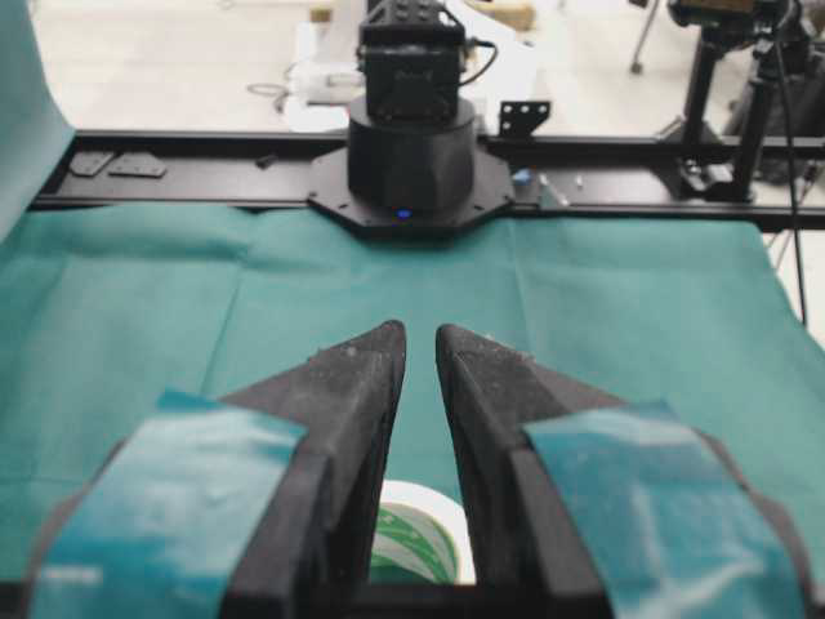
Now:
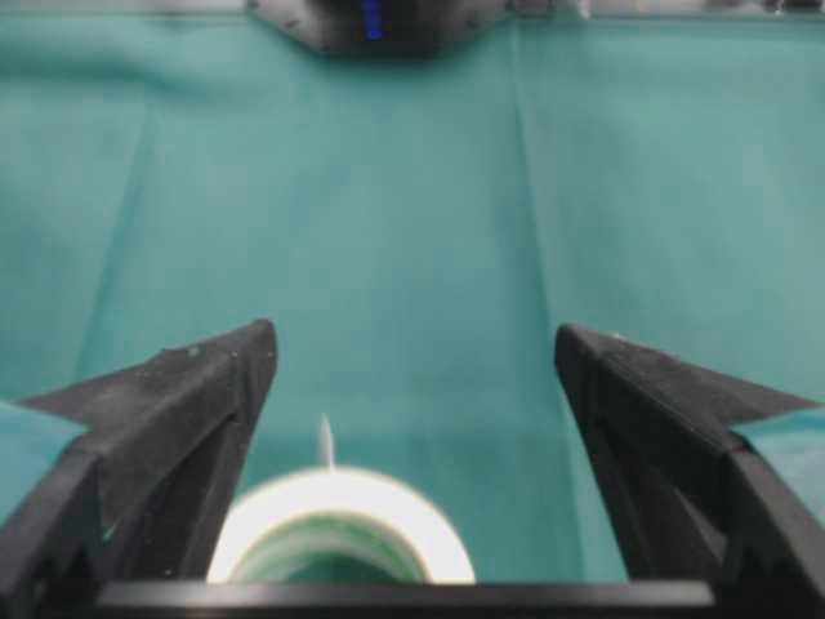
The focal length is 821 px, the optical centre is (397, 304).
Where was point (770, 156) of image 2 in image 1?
[717, 294]
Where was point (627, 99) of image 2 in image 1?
[601, 259]
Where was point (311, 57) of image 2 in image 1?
[356, 234]
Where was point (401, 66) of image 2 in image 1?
[425, 239]
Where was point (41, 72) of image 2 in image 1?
[150, 243]
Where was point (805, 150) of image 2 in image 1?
[745, 290]
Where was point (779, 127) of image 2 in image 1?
[723, 275]
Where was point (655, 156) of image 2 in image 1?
[626, 294]
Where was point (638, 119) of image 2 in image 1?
[611, 271]
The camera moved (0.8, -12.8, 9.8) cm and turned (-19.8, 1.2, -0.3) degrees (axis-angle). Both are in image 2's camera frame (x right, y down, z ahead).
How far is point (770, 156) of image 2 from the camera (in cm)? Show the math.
Match in image 1: (717, 294)
Lens distortion: small
Without the rotation = (717, 294) rotated by (19.8, -1.2, 0.3) degrees = (719, 0)
Shift in y = 0 - 156 = -156 px
Pixels from centre = 0 - 304 = -304 px
Depth = (focal length * move down - pixels from centre * move ahead) / shift = (821 * (-12.8) - (-304) * 9.8) / (-156) = (-10508.8 - (-2979.2)) / (-156) = -7529.6 / (-156) = 48.3 cm
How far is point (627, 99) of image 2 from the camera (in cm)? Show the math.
Match in image 1: (601, 259)
Lens distortion: small
Without the rotation = (601, 259) rotated by (19.8, -1.2, 0.3) degrees = (600, -41)
Shift in y = -41 - 99 = -140 px
Pixels from centre = -41 - 304 = -345 px
Depth = (focal length * move down - pixels from centre * move ahead) / shift = (821 * (-12.8) - (-345) * 9.8) / (-140) = (-10508.8 - (-3381)) / (-140) = -7127.8 / (-140) = 50.9 cm
